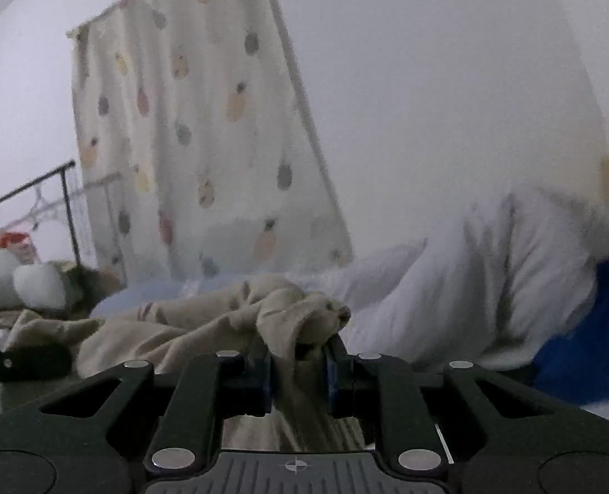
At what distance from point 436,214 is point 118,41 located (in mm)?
1532

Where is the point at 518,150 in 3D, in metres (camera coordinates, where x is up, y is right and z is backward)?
(0.311, 0.702, -1.227)

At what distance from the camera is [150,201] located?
63.77 inches

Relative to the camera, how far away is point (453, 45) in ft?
4.078

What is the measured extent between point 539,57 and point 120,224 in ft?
5.759

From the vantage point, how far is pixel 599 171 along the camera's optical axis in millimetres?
1144

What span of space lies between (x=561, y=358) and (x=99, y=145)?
1.854 metres

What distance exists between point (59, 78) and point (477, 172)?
1.938 m

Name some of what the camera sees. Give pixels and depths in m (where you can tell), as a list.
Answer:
- white duvet (487,276): 0.859 m
- beige garment (286,315)
- blue garment (604,337): 0.653 m

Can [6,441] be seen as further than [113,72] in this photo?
No

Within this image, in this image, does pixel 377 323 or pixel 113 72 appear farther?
pixel 113 72

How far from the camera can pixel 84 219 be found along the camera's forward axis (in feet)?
5.690

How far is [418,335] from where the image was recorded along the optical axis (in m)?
0.842

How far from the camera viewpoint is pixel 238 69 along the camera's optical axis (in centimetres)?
146.4

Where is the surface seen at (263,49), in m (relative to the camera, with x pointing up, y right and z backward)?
(0.726, -0.148, -1.430)

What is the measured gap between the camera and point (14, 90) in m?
1.845

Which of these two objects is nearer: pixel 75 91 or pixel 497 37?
pixel 497 37

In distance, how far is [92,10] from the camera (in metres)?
1.636
